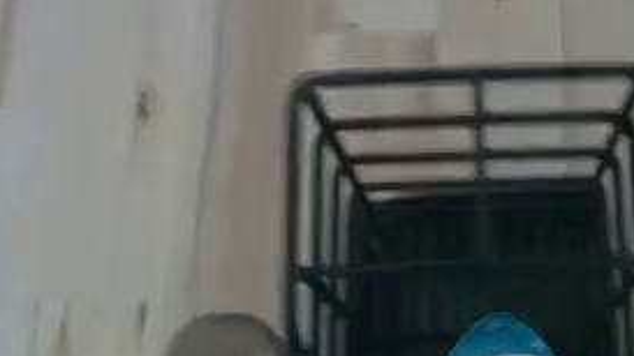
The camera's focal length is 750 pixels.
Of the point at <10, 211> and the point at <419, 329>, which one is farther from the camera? point at <10, 211>
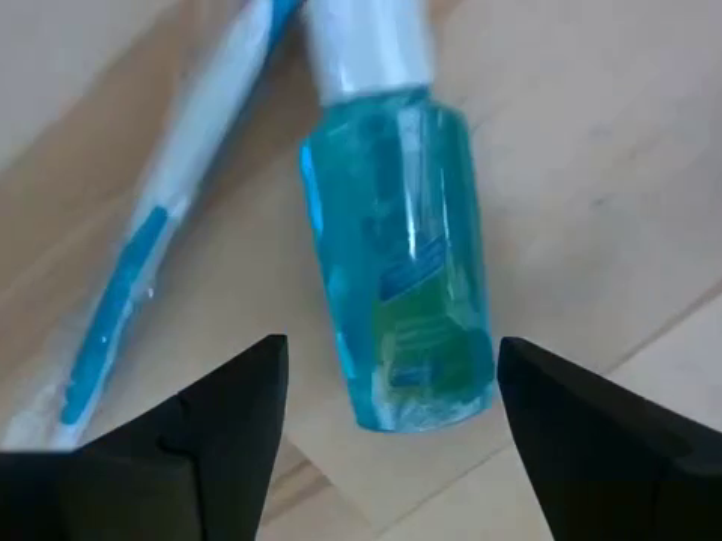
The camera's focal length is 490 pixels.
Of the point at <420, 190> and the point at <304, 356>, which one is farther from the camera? point at <304, 356>
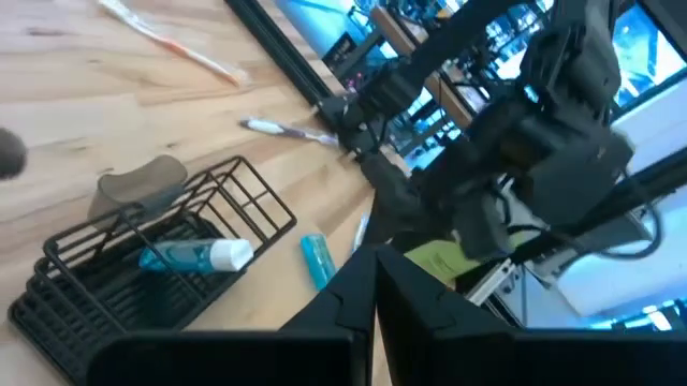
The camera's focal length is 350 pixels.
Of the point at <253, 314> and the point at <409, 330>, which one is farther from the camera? point at <253, 314>
